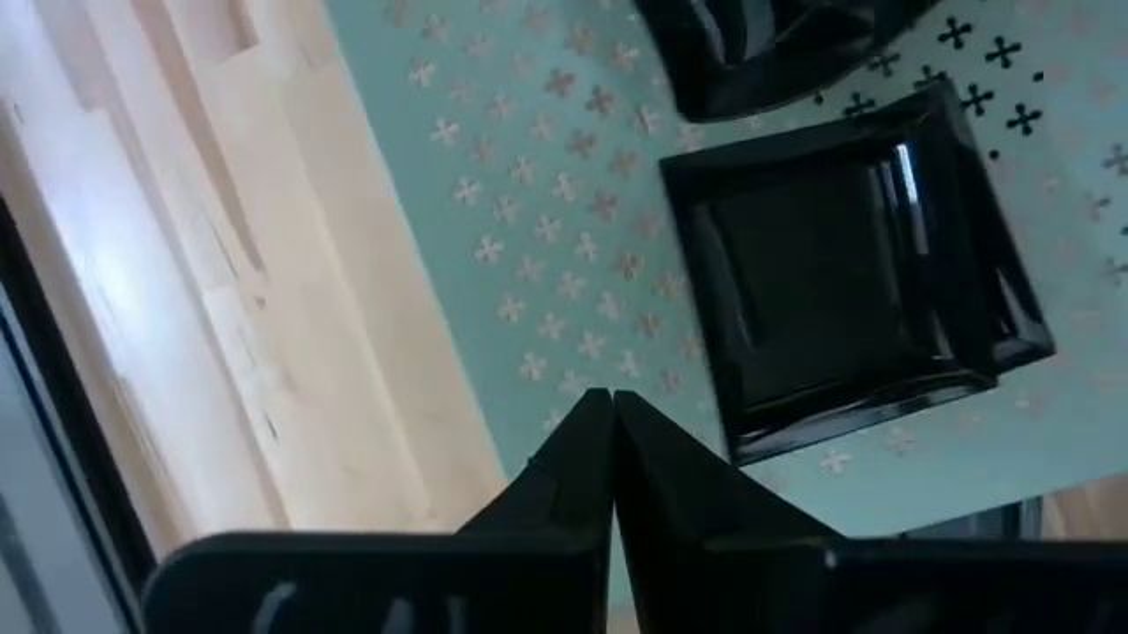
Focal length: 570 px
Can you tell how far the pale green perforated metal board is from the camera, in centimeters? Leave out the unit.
15

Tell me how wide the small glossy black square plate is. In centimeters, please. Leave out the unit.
7

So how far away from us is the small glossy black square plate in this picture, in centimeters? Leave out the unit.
14

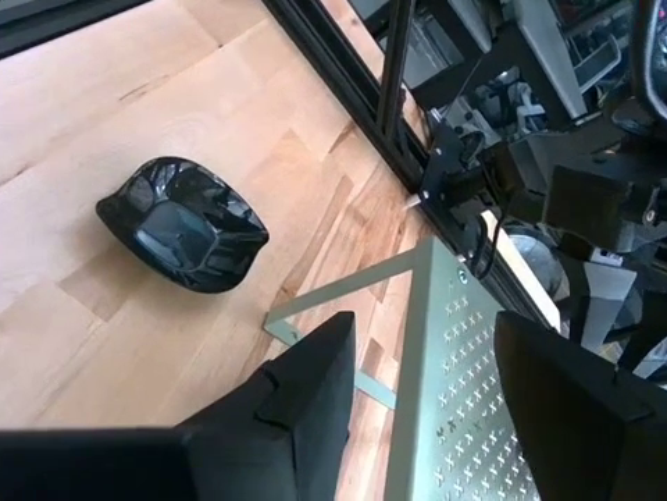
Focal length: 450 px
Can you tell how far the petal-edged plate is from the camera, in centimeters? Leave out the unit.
27

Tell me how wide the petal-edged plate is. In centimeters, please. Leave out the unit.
9

